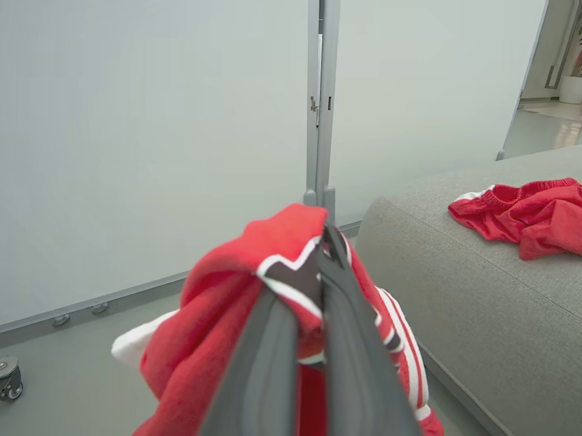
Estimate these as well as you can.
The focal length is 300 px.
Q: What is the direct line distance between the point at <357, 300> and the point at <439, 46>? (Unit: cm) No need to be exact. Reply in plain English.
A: Measured point to point, the point at <357, 300> and the point at <439, 46> are 103 centimetres apart.
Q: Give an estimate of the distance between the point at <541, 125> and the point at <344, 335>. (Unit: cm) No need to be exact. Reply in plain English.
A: The segment joining the point at <541, 125> and the point at <344, 335> has a length of 398 centimetres.
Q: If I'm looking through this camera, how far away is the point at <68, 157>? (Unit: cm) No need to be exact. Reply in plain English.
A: The point at <68, 157> is at a depth of 56 centimetres.
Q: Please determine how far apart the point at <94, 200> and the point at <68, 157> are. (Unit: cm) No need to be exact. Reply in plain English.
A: The estimated distance from the point at <68, 157> to the point at <94, 200> is 10 centimetres.
